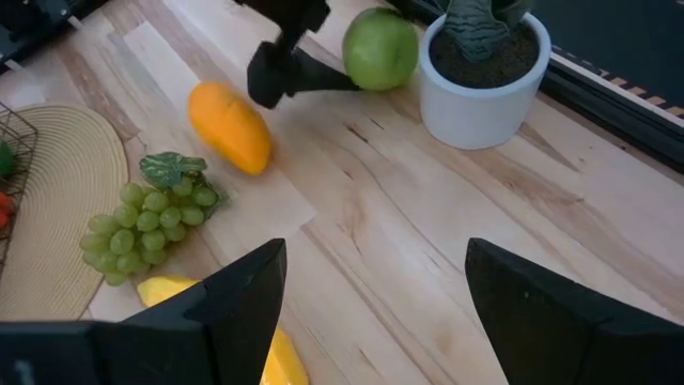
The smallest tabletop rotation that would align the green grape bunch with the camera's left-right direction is 53°.
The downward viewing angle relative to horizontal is 62°.
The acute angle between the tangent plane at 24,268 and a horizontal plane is 1°.
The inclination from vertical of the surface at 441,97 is 2°.
